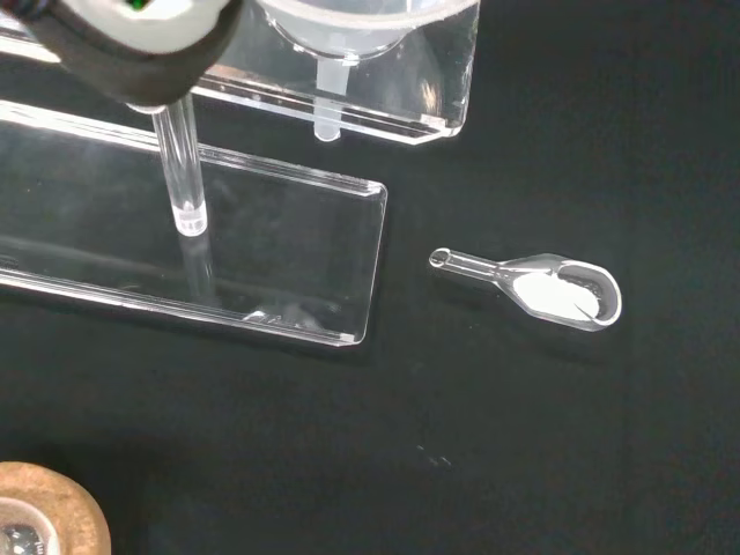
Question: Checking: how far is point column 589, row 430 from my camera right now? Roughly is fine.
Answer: 0.37 m

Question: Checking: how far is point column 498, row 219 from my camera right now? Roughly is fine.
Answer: 0.41 m

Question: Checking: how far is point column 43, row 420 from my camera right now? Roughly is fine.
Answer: 0.33 m

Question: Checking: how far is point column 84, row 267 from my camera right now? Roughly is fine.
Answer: 0.36 m

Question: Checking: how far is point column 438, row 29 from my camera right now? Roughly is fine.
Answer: 0.21 m

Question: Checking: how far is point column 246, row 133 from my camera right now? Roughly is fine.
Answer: 0.40 m

